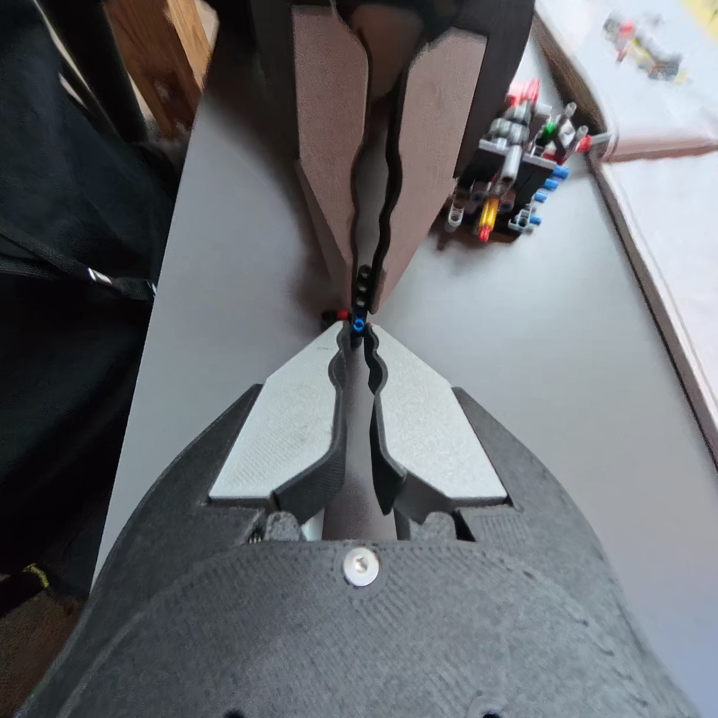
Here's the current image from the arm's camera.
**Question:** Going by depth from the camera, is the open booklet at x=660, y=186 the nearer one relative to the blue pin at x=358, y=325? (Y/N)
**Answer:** N

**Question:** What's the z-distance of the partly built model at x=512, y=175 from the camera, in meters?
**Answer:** About 0.144 meters

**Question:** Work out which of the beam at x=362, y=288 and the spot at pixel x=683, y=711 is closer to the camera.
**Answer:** The spot at pixel x=683, y=711

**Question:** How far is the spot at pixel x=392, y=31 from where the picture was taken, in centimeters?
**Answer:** About 11.5 centimeters

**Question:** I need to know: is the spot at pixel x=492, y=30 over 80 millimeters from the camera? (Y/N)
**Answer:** Y

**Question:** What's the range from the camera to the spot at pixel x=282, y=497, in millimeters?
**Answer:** About 64 millimeters

